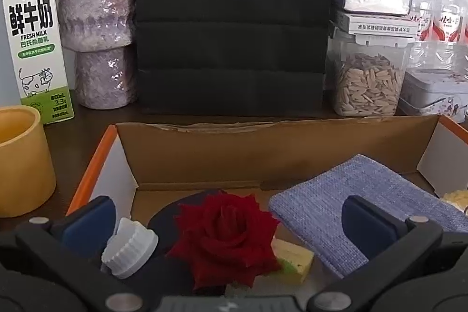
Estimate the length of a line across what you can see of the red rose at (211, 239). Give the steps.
Real size ≈ 5.1 cm
Edges: (177, 241), (272, 237)
Size in the image = √((272 - 177)² + (241 - 237)²) = 95 px
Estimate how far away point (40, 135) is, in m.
0.298
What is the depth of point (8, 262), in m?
0.078
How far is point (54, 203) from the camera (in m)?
0.307
